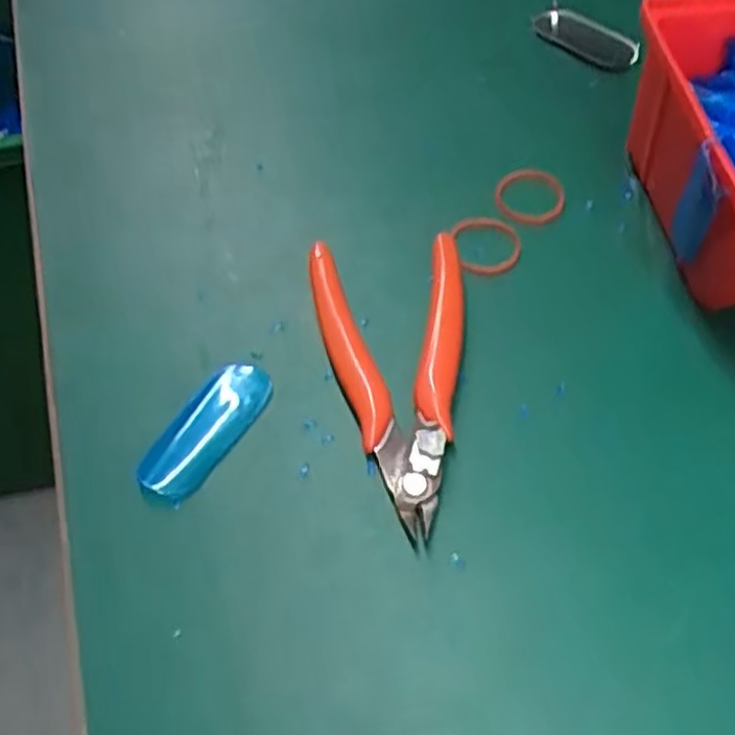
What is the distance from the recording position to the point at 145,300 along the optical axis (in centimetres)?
34.4

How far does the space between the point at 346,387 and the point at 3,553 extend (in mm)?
1135

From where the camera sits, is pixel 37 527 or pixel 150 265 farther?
pixel 37 527

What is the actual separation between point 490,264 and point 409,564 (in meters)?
0.127

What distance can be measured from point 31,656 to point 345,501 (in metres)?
1.073

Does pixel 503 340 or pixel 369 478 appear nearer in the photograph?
pixel 369 478

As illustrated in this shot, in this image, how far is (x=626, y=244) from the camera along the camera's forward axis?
0.314 meters

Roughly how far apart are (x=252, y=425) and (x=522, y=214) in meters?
0.142

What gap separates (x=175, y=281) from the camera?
0.333 meters

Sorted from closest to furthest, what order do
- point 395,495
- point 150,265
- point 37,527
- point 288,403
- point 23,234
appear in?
point 395,495 < point 288,403 < point 150,265 < point 23,234 < point 37,527

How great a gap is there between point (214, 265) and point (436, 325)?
0.106 m

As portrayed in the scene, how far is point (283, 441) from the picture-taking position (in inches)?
10.80

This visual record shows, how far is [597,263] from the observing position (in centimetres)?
31.1

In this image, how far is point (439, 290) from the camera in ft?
0.948

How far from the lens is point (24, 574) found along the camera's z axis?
1.220 metres

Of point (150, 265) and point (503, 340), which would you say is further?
point (150, 265)

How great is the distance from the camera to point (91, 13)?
1.555 ft

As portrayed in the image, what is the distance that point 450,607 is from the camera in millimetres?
238

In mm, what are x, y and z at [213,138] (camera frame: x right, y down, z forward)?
(-73, -108, 376)

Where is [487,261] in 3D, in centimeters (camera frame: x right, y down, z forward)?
(4.7, -4.2, 31.6)

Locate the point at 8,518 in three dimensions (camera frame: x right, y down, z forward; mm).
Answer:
(-544, 229, 1218)

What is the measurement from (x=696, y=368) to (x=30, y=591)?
46.30 inches

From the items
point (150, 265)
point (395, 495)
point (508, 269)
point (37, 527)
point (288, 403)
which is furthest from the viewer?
point (37, 527)
